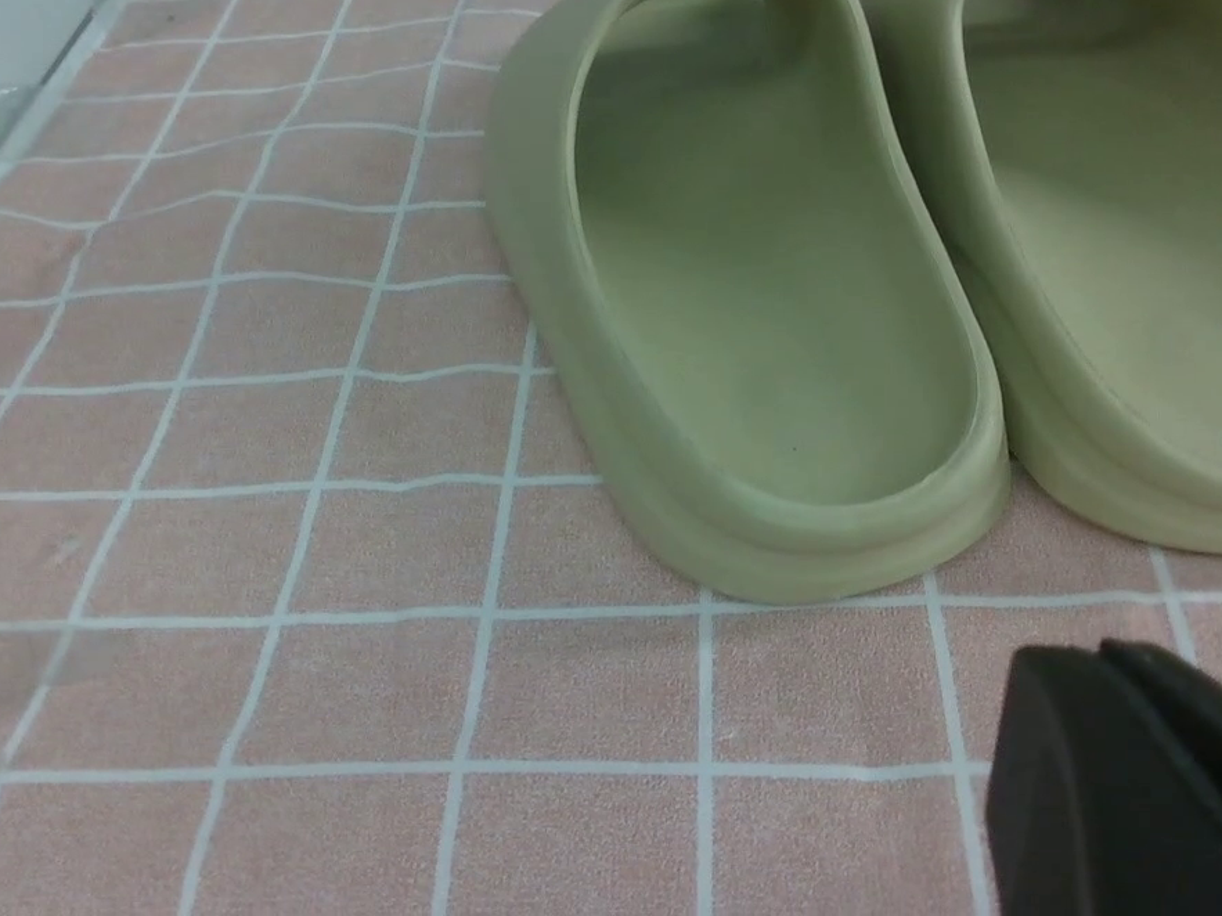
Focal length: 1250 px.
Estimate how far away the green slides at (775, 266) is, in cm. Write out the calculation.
Actual size ≈ 9.6 cm
Edge pixels: (548, 350), (926, 211)
Size in pixels = √((926 - 548)² + (350 - 211)²) = 403 px
Distance from the camera = focal length · actual size / size in pixels = 1250 · 9.6 / 403 = 29.8 cm
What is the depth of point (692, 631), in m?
0.266
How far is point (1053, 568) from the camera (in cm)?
26.7
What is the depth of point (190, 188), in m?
0.411
